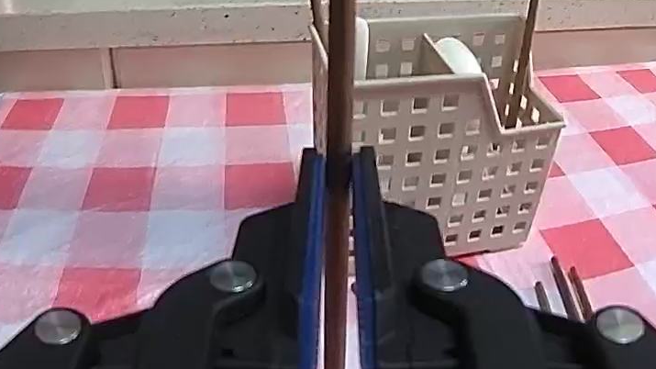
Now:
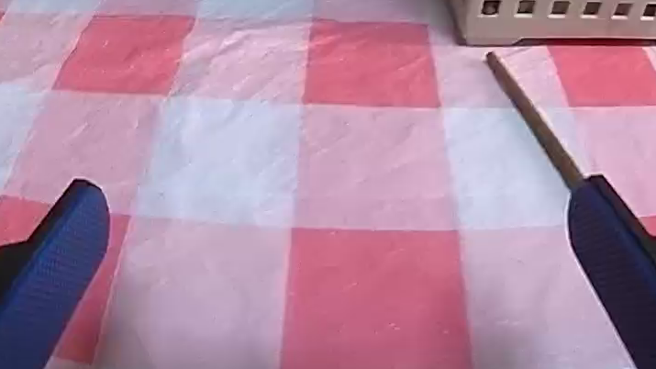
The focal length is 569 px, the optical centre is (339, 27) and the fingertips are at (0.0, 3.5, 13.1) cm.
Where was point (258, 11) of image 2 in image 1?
[187, 260]
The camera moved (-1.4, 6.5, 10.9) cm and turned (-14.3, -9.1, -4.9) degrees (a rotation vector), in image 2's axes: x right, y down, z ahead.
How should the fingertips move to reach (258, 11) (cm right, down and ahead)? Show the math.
Match in image 1: (187, 260)
Lens distortion: too large to triangulate
Depth by eye ≈ 27.6 cm
Right of the camera = (x − centre x) × depth ÷ focal length = (258 − 339) × 27.6 ÷ 569 = -3.9 cm
Down from the camera = (y − centre y) × depth ÷ focal length = (11 − 27) × 27.6 ÷ 569 = -0.8 cm
Offset = (right, down, depth) − fingertips = (-3.9, -0.8, 27.6) − (0.0, 3.5, 13.1) = (-3.9, -4.3, 14.5) cm
Between the fingers? no
